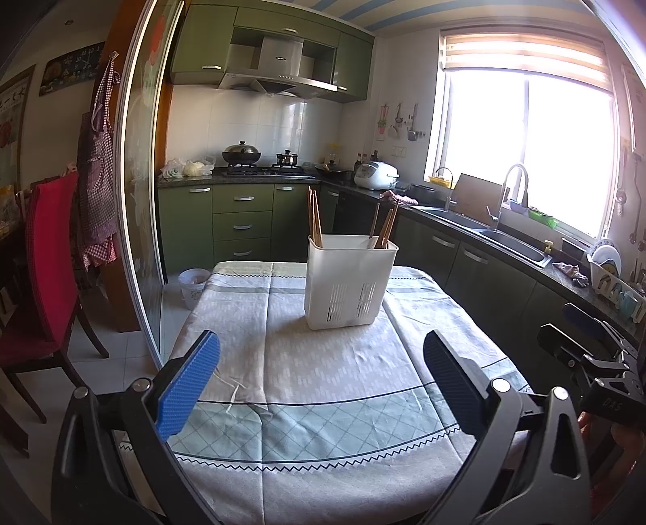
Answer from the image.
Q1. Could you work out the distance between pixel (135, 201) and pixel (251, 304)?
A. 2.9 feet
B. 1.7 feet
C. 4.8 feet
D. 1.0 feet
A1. A.

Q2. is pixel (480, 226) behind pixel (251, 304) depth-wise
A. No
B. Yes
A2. B.

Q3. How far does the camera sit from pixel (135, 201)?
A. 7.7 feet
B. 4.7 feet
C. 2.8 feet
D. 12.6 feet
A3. C.

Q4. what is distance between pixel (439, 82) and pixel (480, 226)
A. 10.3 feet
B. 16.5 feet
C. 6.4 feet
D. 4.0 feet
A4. D.

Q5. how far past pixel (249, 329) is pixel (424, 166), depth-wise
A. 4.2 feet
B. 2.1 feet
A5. A.

